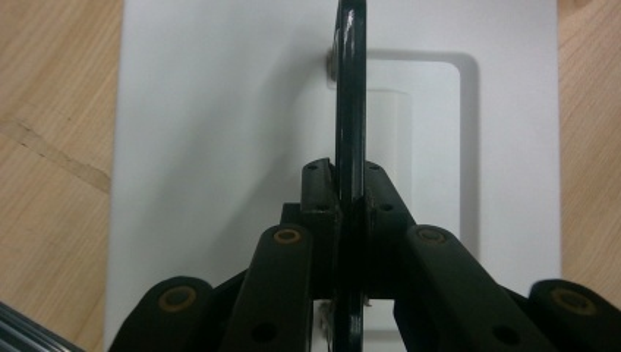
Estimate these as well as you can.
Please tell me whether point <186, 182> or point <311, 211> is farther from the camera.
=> point <186, 182>
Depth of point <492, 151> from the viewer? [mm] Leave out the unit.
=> 159
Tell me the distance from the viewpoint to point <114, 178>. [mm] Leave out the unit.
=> 163
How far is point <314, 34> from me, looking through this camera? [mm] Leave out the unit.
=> 157
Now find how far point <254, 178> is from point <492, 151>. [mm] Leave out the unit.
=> 121
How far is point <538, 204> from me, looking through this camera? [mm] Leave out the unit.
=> 160
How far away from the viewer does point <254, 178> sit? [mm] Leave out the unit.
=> 162
